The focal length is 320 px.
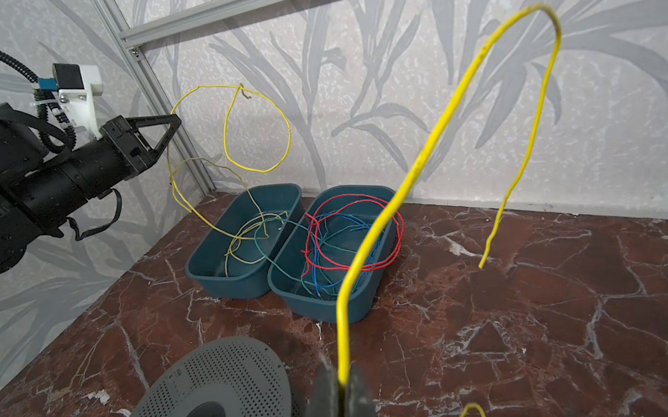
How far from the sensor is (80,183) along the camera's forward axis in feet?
1.25

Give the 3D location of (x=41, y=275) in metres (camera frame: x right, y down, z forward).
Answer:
(-0.583, 0.124, 0.645)

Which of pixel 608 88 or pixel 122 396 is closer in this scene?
pixel 608 88

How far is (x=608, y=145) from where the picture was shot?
18.24 inches

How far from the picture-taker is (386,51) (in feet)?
1.70

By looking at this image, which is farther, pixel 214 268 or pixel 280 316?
pixel 214 268

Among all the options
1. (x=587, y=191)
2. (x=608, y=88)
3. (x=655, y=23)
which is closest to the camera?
(x=655, y=23)

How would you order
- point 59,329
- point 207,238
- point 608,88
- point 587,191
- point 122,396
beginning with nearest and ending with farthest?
point 608,88, point 122,396, point 587,191, point 207,238, point 59,329

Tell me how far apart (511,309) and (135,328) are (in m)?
0.61

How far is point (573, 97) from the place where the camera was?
0.45m

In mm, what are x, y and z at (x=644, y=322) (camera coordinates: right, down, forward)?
(350, 120, 361)

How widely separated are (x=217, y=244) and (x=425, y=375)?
43.6 cm

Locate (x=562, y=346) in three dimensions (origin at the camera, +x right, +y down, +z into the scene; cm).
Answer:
(26.1, 14.7, 36.7)

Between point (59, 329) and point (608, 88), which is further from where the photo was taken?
point (59, 329)

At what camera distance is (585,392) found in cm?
33.0

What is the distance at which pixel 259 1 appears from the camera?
51.4cm

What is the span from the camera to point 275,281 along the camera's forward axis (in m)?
0.49

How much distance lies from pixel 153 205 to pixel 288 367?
598 mm

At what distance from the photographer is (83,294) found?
710 millimetres

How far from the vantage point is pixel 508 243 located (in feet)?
1.61

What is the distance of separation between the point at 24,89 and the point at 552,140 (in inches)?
36.87

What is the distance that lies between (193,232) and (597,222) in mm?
783

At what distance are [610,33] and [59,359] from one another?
96.0cm
